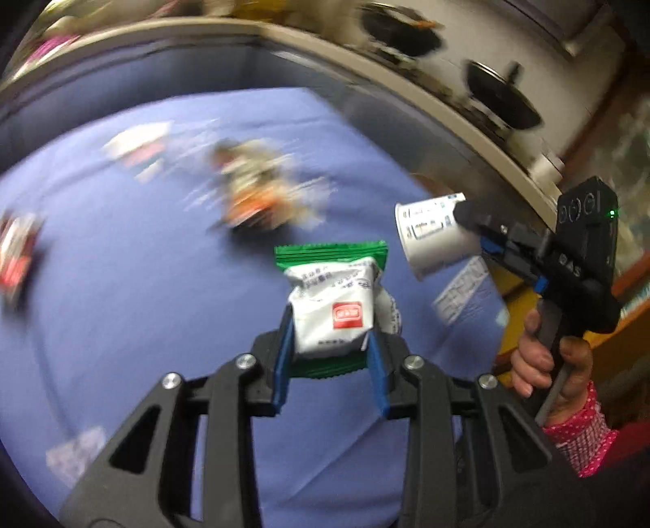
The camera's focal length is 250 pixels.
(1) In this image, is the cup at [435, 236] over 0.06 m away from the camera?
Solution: yes
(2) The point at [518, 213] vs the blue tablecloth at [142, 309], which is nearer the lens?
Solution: The blue tablecloth at [142, 309] is nearer.
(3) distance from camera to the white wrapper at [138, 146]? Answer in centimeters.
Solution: Looks like 20.6 cm.
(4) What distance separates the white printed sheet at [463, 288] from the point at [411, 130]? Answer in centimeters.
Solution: Straight line: 43.7 cm.
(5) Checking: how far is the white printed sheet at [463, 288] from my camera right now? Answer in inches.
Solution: Roughly 12.0 in.
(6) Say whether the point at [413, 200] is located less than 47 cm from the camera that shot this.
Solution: yes
